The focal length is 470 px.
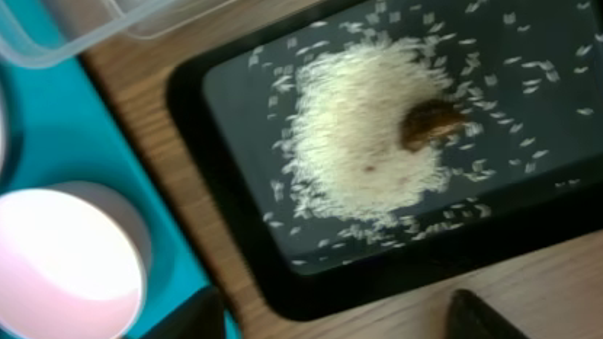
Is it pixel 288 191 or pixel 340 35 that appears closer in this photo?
pixel 340 35

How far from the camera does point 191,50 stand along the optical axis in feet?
1.014

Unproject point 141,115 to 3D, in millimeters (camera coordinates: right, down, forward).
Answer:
(-109, -37, 330)

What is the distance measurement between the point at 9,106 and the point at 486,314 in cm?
35.6

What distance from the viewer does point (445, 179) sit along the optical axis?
314 mm

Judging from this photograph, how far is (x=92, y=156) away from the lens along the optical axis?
0.344 metres

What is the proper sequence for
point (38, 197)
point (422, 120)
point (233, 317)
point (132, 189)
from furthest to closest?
point (233, 317)
point (132, 189)
point (38, 197)
point (422, 120)

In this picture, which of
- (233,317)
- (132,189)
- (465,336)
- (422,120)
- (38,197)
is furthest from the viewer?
(233,317)

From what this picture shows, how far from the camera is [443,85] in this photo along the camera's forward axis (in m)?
0.292

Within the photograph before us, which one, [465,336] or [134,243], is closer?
[465,336]

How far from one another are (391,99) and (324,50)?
0.173 feet

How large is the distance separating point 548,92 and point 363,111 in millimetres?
117

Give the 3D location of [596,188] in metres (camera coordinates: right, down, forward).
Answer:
(0.196, 0.013, 0.301)

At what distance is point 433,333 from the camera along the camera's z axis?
36.0 centimetres

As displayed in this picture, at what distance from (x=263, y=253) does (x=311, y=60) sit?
14.0 centimetres

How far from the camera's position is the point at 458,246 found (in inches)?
12.57

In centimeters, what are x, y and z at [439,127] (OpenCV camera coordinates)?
(8.4, -2.5, 27.9)

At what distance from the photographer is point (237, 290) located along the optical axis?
14.51 inches

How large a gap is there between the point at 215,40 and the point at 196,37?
0.041 feet

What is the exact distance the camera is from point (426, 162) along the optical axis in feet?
1.017

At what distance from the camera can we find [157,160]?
0.340 metres

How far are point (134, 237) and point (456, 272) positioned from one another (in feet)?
0.687

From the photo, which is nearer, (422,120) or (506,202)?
(422,120)
